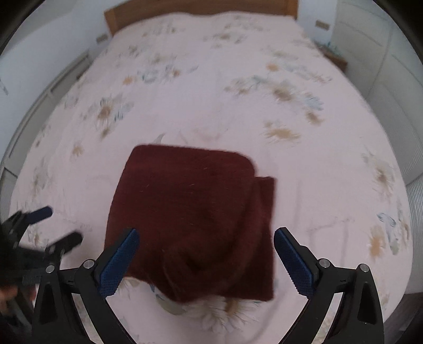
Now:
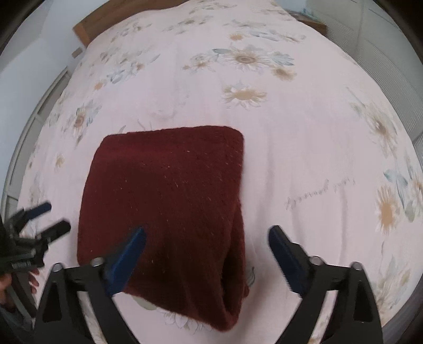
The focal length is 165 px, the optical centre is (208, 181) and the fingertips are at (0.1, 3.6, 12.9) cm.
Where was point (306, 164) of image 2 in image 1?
[322, 203]
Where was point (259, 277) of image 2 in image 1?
[283, 289]
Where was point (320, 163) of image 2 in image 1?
[332, 203]
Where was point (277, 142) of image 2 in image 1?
[304, 182]
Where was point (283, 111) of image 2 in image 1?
[311, 154]
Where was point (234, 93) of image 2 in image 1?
[273, 129]
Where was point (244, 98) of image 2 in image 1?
[282, 137]
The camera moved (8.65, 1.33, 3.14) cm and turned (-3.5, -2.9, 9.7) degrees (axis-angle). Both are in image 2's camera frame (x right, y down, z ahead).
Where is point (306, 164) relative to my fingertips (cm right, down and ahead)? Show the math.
Match in image 1: (322, 203)
Lens distortion: too large to triangulate
Estimated depth: about 21.2 cm
Right of the camera: about 14.5 cm
Down from the camera: about -2.4 cm
From the fingertips = (right, down, depth) - fingertips = (14.5, -2.4, 21.2) - (0.1, 3.6, 12.9) = (14.4, -6.0, 8.3) cm
Would the fingertips close on that exact spot? no
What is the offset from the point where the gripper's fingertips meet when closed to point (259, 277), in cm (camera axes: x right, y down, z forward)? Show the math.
Match in image 1: (283, 289)
Lens distortion: too large to triangulate
Estimated depth: about 17.7 cm
Right of the camera: about 6.5 cm
Down from the camera: about 12.3 cm
From the fingertips = (right, down, depth) - fingertips = (6.5, 12.3, 17.7) - (0.1, 3.6, 12.9) = (6.4, 8.7, 4.8) cm
Would the fingertips close on that exact spot? no
